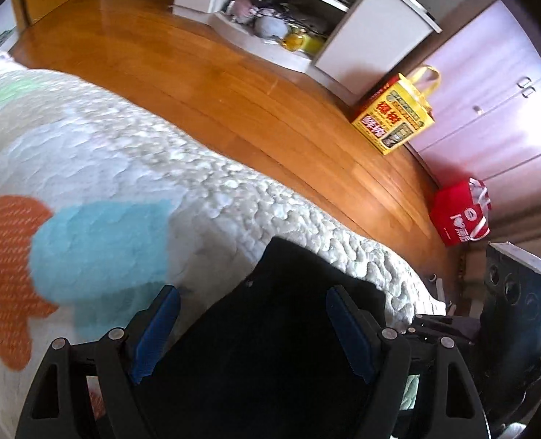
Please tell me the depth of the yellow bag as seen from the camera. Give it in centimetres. Around 80.5 cm.
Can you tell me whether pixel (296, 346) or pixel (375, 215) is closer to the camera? Pixel (296, 346).
